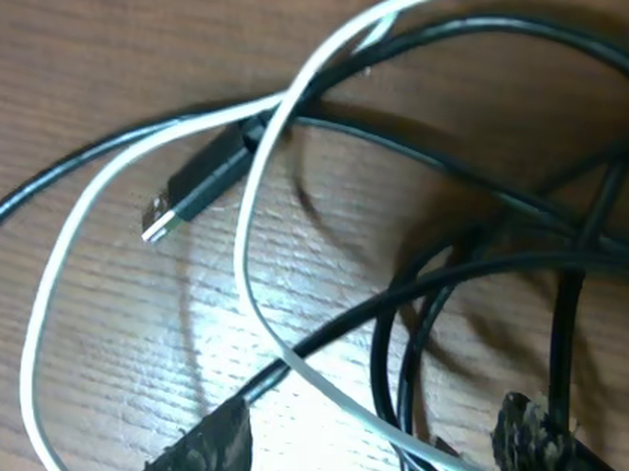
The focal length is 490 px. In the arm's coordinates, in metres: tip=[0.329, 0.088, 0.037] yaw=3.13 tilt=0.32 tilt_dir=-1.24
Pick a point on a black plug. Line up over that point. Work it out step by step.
Black plug: at (197, 179)
Going straight down, the gripper lands at: (383, 372)
Error right in the picture ≈ -0.054 m
Error up in the picture ≈ 0.053 m
Picture right, in the arm's axes = (cos(yaw), sin(yaw)) = (cos(3.13), sin(3.13)) = (-1.000, 0.012)
Picture up, in the arm's axes = (-sin(yaw), cos(yaw)) = (-0.012, -1.000)
Move = error right × picture right + error up × picture up = -0.054 × (-1.000, 0.012) + 0.053 × (-0.012, -1.000) = (0.053, -0.054) m
Goal = tip + move = (0.329, 0.088) + (0.053, -0.054) = (0.382, 0.034) m
Distance to move = √(0.053² + (-0.054)²) = 0.076 m
Lined up before the move (within 0.02 m)? 0.076 ≥ 0.02, so no
